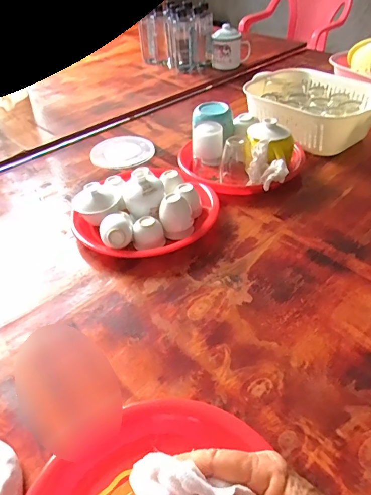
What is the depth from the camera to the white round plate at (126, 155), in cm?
89.3
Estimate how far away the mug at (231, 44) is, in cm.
119.8
